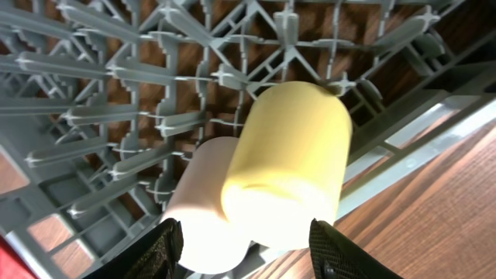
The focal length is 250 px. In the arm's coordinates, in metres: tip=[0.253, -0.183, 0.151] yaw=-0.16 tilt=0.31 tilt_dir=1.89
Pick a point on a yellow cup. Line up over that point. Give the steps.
Yellow cup: pixel (281, 190)
Where the gripper would land: (256, 195)
Offset right in the picture ~ 0.014 m
Offset up in the picture ~ 0.004 m
Picture right, in the arm's axes = (cos(yaw), sin(yaw)) = (cos(-0.16), sin(-0.16)) = (0.987, -0.159)
Picture up, in the arm's axes = (-sin(yaw), cos(yaw)) = (0.159, 0.987)
Move = offset right * picture right + offset up * picture up = 0.014 * (0.987, -0.159) + 0.004 * (0.159, 0.987) = (0.014, 0.002) m
New position = tip + move = (0.253, -0.183) + (0.014, 0.002) = (0.267, -0.181) m
Distance to move = sqrt(0.014**2 + 0.002**2) = 0.014 m
Lined up to begin with (within 0.02 m)? 0.014 < 0.02, so yes
